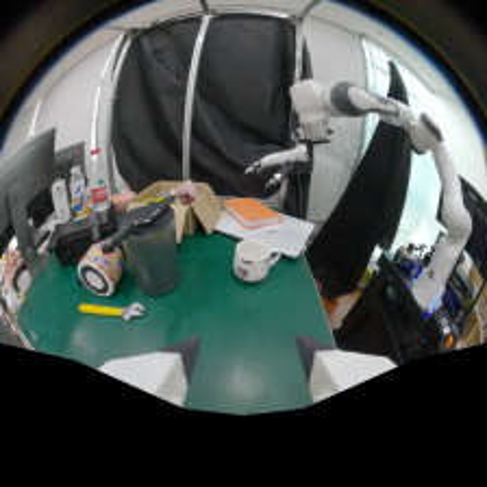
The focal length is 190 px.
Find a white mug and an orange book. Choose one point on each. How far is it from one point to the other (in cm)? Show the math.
White mug: pixel (253, 261), depth ~ 43.8 cm
Orange book: pixel (253, 211), depth ~ 75.4 cm
Gap across the image ~ 17.2 cm
Depth gap = 75.4 - 43.8 = 31.6 cm
Straight-line distance = sqrt(gap across the image**2 + depth gap**2) = sqrt(17.2**2 + 31.6**2) = 36.0 cm
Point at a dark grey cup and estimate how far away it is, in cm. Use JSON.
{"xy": [153, 261], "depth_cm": 35.9}
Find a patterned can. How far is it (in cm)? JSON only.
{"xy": [101, 272], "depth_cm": 33.5}
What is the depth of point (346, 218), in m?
1.138
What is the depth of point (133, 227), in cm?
30.5
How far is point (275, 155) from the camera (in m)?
0.486
